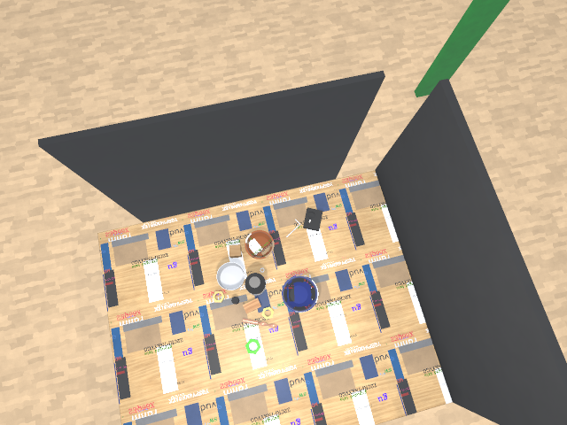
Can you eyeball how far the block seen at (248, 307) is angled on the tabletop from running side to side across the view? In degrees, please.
25

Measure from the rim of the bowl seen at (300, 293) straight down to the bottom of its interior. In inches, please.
1.9

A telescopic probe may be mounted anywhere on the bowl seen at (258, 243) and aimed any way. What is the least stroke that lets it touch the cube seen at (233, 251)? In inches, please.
0.5

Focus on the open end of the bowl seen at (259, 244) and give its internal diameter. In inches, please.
3.2

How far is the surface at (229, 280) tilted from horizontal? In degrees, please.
0

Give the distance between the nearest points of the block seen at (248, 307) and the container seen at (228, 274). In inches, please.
2.0

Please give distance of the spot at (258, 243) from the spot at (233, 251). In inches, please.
3.3

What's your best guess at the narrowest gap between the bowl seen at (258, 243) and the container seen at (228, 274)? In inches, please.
1.7

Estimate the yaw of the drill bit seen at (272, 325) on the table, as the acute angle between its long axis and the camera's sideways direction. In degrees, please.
10

